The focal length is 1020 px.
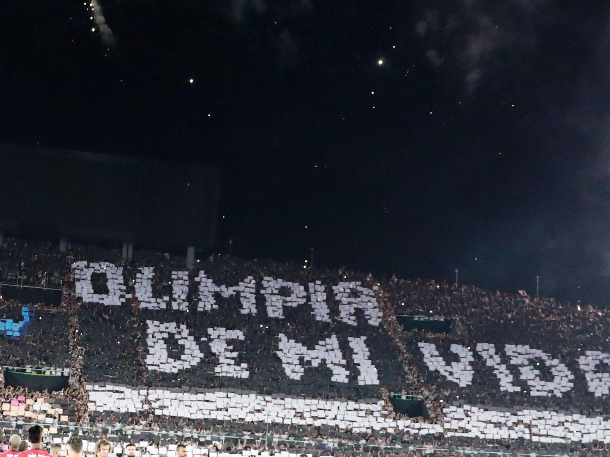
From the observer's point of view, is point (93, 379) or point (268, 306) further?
point (268, 306)

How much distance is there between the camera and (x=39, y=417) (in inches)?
1961

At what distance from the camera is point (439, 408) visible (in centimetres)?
5869

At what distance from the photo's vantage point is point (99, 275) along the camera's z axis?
214 feet

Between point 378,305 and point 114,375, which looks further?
point 378,305

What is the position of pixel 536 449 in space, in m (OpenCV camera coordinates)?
(12.05, 11.57, 54.15)

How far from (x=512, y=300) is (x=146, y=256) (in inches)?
1021

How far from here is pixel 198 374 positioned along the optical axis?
57.2 metres

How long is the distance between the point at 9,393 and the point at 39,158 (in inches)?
742

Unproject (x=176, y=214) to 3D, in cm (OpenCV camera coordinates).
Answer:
(-860, -92, 6765)

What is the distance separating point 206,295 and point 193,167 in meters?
8.81

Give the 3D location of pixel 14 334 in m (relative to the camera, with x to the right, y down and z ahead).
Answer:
(-16.64, 6.07, 57.63)

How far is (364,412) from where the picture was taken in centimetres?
5688

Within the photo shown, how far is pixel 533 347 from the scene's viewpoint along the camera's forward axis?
220 feet

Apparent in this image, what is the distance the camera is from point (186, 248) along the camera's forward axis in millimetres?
68895

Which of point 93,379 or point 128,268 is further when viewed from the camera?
point 128,268

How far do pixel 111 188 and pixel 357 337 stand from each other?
18736 mm

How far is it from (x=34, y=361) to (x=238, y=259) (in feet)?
64.4

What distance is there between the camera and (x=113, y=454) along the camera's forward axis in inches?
1747

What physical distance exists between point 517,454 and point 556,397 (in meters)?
8.91

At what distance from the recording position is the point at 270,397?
56.3 metres
